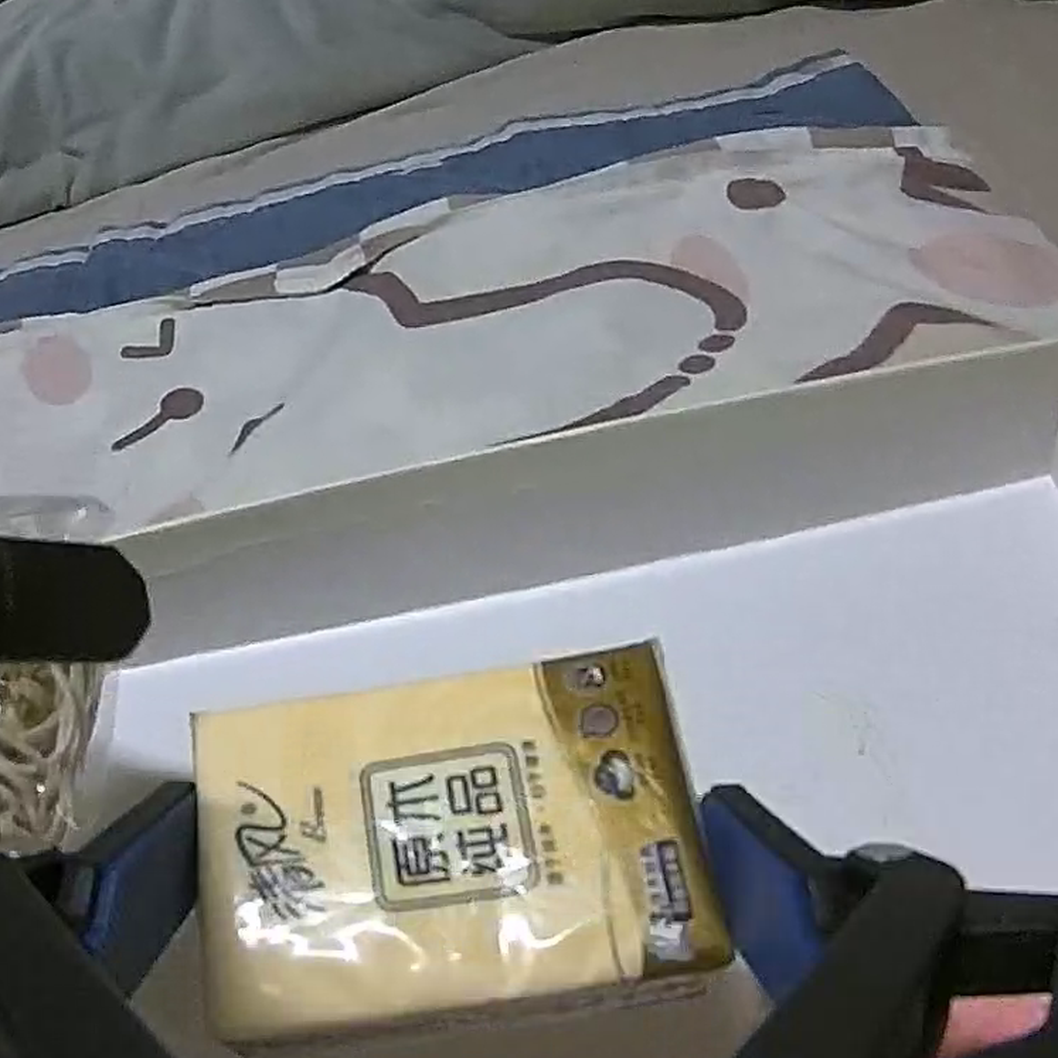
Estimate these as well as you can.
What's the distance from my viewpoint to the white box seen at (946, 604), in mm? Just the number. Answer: 263
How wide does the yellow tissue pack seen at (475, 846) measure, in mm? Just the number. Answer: 60
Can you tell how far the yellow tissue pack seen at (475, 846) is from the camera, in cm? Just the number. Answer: 12.2
